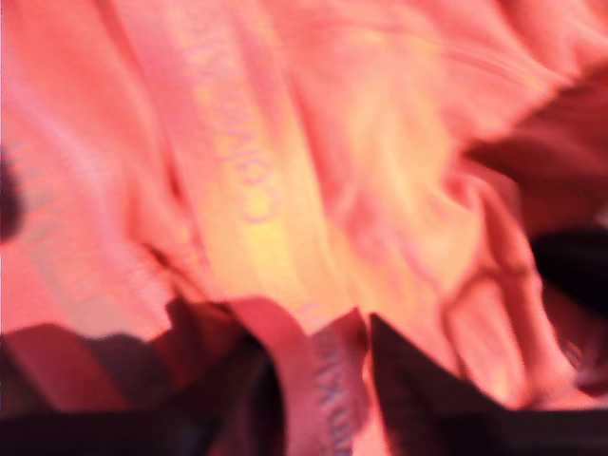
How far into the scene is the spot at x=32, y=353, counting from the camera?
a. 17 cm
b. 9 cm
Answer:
b
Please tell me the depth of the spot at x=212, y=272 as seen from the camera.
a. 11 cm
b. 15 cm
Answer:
a
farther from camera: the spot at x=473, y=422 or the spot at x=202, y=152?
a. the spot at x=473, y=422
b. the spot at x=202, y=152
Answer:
b
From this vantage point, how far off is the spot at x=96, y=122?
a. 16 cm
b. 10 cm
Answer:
b
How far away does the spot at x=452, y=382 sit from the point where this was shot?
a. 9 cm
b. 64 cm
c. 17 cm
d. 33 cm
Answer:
a
